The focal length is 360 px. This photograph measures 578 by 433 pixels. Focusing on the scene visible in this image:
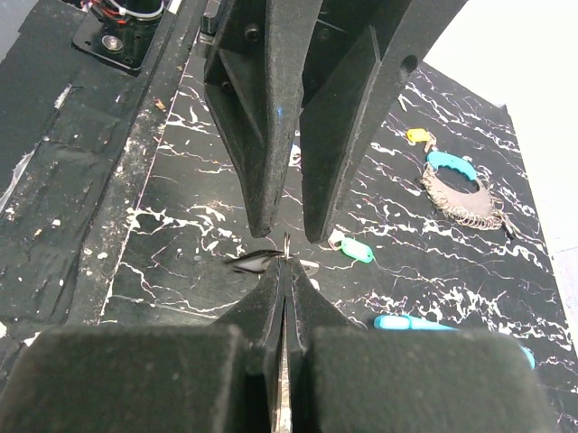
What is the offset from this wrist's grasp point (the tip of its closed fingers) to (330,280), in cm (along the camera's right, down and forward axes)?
(4.8, 4.9, 25.3)

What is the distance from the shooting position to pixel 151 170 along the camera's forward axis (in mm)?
354

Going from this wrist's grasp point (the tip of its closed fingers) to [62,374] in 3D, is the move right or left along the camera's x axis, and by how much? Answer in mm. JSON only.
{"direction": "left", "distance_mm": 18}

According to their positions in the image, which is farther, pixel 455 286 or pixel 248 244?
pixel 455 286

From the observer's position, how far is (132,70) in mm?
387

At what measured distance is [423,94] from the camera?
26.44 inches

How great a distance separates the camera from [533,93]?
800 mm

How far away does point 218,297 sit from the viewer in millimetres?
336

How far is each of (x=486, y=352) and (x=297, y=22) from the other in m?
0.114

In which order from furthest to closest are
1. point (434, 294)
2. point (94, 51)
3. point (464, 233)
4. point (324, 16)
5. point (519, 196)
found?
point (519, 196)
point (464, 233)
point (434, 294)
point (94, 51)
point (324, 16)

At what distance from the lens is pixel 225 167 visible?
397 mm

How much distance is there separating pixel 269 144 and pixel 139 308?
0.234 meters

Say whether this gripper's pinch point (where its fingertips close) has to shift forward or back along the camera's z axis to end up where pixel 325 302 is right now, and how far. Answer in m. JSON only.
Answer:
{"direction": "back", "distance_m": 0.053}

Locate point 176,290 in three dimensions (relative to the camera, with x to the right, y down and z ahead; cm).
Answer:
(-10.2, 6.4, 32.0)

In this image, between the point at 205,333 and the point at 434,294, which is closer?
the point at 205,333

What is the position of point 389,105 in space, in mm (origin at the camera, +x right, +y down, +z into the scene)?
(40, -46, 141)

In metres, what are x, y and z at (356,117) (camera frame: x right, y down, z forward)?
(0.026, -0.040, 0.140)

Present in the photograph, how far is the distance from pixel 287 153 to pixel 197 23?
1.419 ft

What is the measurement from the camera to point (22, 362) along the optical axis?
0.105ft

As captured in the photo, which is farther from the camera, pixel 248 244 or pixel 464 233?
pixel 464 233

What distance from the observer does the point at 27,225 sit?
0.288 metres

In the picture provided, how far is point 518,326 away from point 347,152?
0.542 meters

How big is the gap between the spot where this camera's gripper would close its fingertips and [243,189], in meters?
0.037

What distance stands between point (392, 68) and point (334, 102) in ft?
0.100

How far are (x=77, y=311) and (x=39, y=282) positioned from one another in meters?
0.037

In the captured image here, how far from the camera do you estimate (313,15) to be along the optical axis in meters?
0.116

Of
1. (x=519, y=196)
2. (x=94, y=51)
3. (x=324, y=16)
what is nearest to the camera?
(x=324, y=16)
